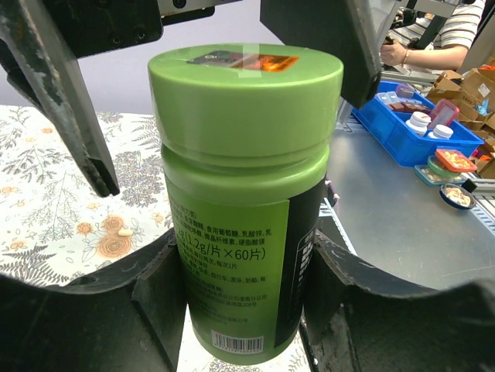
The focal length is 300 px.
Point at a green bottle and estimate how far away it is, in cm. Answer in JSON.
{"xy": [246, 112], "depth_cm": 6.1}
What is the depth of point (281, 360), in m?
0.35
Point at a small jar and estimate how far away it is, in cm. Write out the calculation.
Pixel: (418, 123)
Endpoints: (412, 130), (426, 115)
Size in the image = √((426 − 412)² + (130 − 115)²) = 21 px
True size ≈ 4.8 cm
Depth = focal length × true size ÷ size in the image = 300 × 4.8 ÷ 21 = 68.6 cm
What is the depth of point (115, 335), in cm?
6.2
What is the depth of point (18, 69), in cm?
10.6
